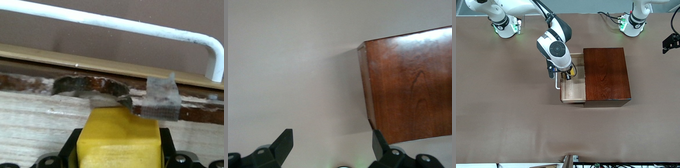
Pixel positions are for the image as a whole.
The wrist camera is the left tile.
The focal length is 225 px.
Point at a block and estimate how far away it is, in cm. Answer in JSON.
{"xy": [118, 153], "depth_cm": 12.6}
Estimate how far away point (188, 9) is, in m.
0.286
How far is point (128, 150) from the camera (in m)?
0.125
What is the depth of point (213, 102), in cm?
12.0
